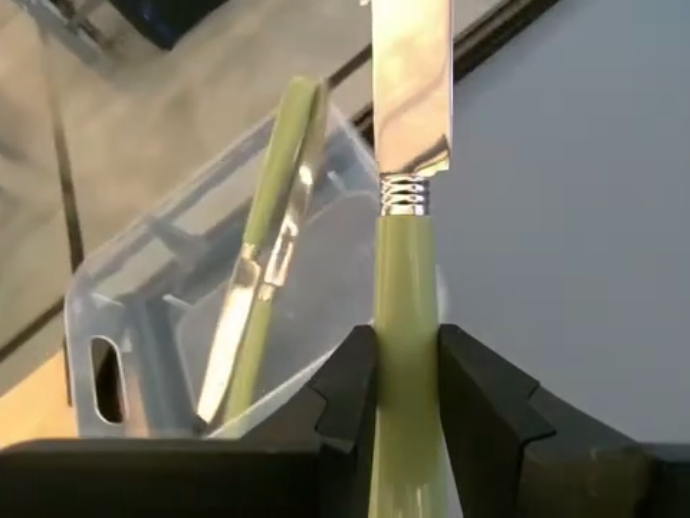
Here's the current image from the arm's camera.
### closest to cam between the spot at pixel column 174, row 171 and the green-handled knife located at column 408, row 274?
The nearer one is the green-handled knife located at column 408, row 274.

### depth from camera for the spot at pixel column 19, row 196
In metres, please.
That's 2.413 metres.

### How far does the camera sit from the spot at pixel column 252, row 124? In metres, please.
The camera is 1.819 metres from the spot at pixel column 252, row 124.

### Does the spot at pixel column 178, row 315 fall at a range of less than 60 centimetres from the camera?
yes

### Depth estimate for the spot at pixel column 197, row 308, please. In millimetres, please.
The camera is 343 millimetres from the spot at pixel column 197, row 308.

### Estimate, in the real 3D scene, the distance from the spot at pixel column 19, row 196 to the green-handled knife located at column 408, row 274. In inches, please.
About 113.1 inches.

